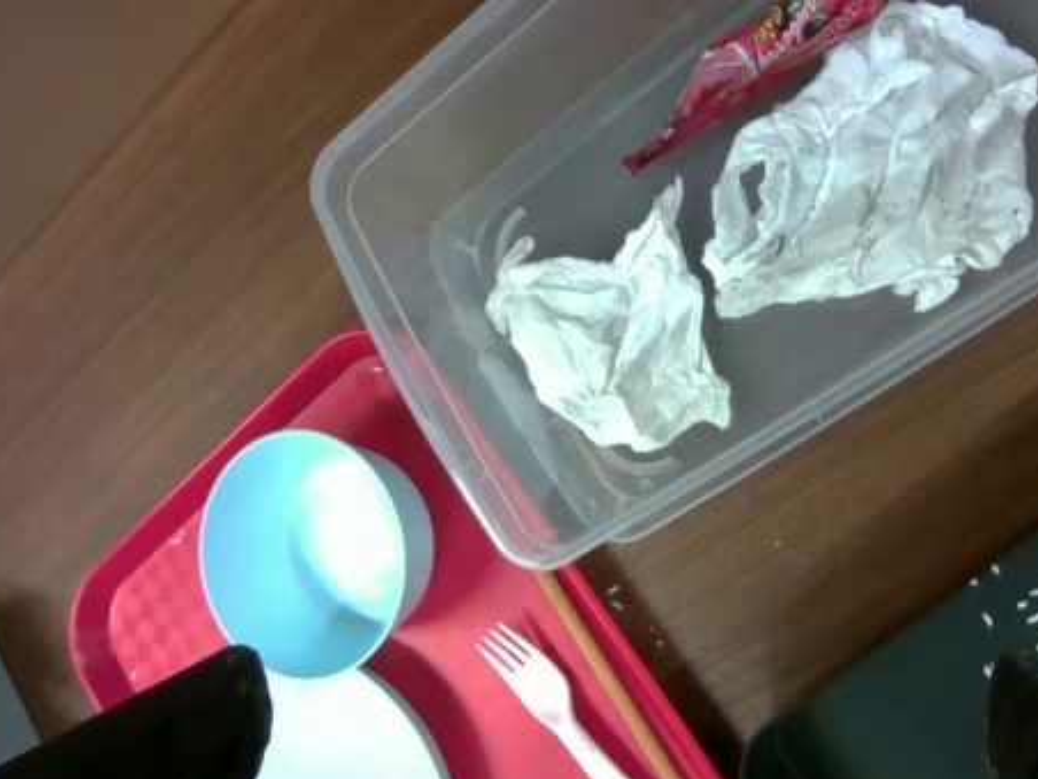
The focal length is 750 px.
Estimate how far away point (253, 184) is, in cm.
42.3
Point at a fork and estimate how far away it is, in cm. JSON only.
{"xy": [522, 665], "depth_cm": 36.0}
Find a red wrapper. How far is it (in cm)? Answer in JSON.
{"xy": [747, 65], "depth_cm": 31.8}
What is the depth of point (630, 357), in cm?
32.9
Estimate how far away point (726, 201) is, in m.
0.32
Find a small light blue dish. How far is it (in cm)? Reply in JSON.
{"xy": [318, 529], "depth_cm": 39.9}
